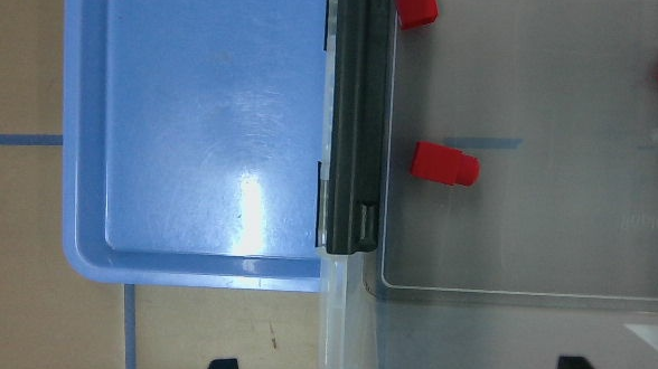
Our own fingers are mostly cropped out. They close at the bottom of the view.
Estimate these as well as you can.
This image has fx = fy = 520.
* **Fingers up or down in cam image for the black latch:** Up.
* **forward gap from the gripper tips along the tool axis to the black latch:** 6.3 inches.
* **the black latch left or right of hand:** Left.
